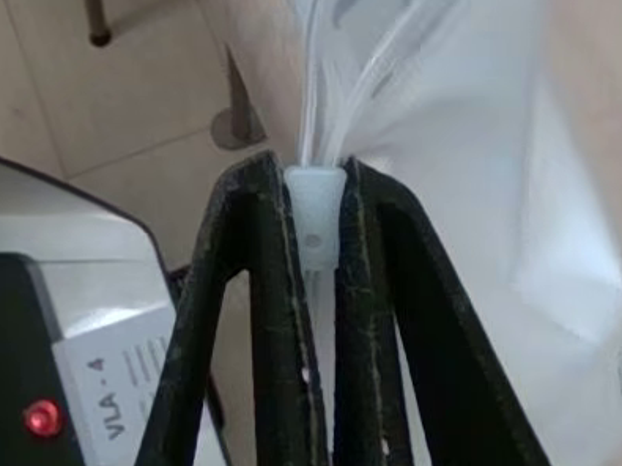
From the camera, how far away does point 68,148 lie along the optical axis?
109.2 centimetres

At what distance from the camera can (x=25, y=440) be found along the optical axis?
0.74m

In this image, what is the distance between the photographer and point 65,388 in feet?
2.52

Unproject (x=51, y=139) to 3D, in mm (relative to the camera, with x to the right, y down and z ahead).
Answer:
(-290, -104, 1095)

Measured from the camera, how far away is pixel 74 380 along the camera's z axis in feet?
2.53

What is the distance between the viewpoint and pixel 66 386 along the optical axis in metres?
0.77

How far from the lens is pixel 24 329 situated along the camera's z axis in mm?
778

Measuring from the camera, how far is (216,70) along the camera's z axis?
1.11m

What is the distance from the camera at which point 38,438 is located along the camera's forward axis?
0.75m

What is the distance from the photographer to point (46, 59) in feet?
3.67
